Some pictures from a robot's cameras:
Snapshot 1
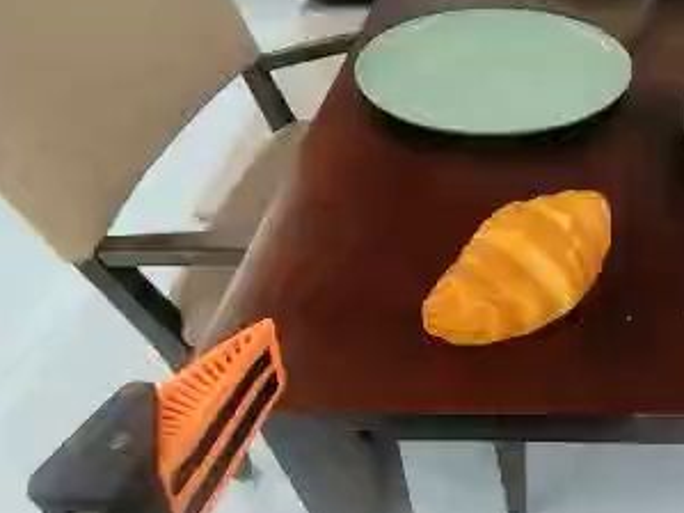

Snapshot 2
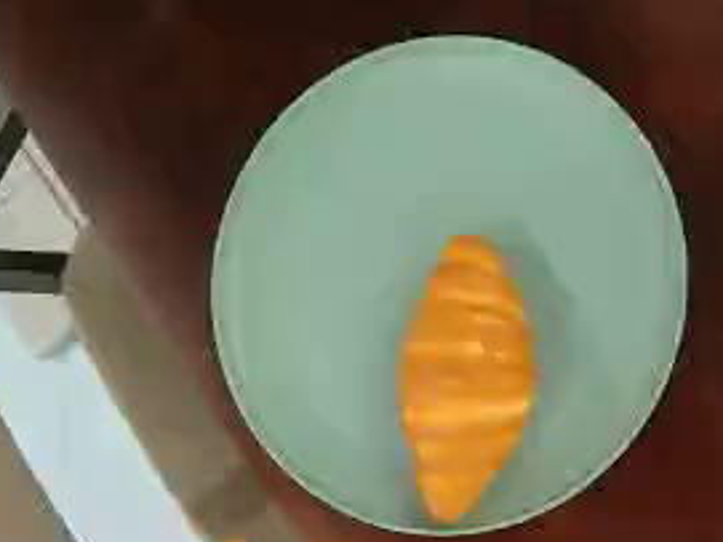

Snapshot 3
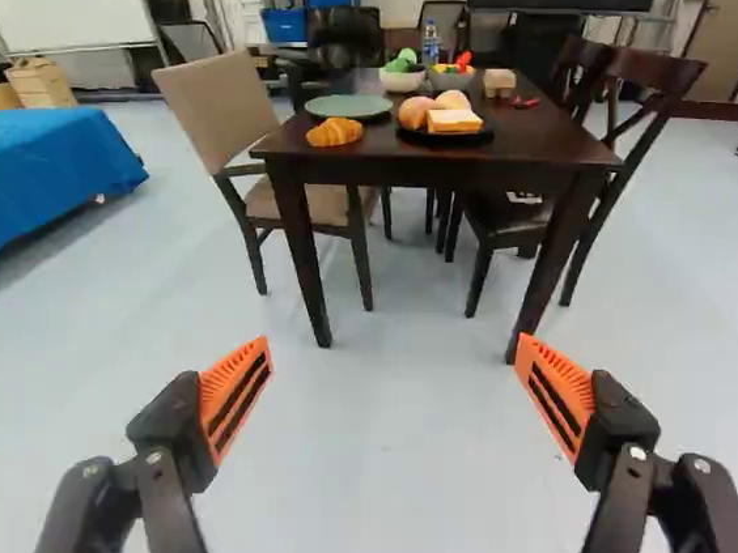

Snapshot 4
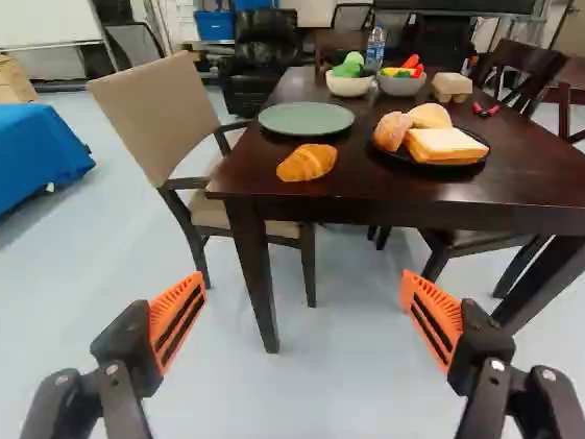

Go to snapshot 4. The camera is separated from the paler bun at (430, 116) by 56.2 centimetres.
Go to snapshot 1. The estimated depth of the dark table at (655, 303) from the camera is 28.0 centimetres.
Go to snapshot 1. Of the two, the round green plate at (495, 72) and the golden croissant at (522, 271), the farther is the round green plate.
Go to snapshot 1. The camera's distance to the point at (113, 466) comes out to 12.9 centimetres.
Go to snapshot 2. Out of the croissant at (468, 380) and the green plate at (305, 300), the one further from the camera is the green plate.
